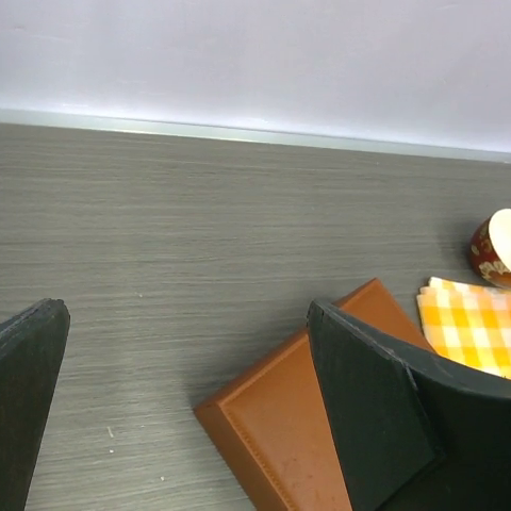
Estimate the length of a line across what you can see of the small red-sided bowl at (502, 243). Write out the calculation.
Actual size ~ 10.8 cm
Edge pixels: (502, 210), (502, 286)
Size in the image = 286 - 210 = 76 px
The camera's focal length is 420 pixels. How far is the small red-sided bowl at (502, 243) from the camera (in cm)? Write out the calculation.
Distance = focal length * actual size / size in the image = 420 * 10.8 / 76 = 59.7 cm
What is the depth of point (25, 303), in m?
0.438
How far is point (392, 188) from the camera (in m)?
0.635
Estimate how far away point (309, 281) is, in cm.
53.2
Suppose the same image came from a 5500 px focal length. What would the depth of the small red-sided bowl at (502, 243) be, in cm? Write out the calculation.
Distance = focal length * actual size / size in the image = 5500 * 10.8 / 76 = 781.6 cm
